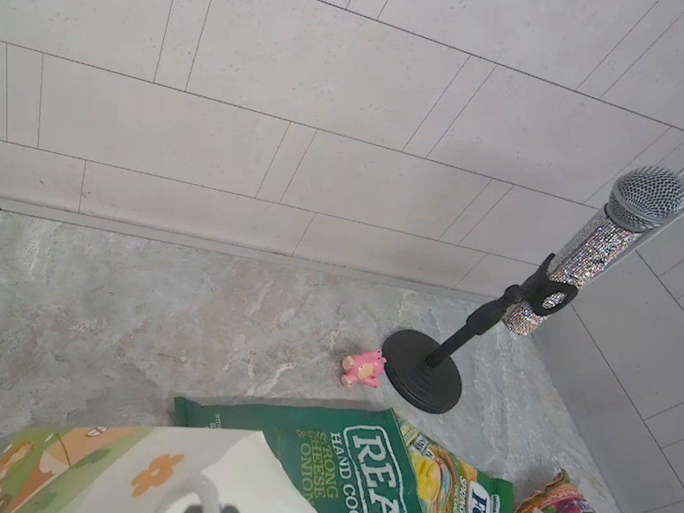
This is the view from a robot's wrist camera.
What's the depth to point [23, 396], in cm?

40.6 cm

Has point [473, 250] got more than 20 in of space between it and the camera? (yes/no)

yes

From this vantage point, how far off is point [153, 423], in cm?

46.5 cm

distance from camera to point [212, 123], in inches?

22.1 in

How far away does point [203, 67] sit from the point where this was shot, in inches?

20.0 in

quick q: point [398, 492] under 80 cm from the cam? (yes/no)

yes

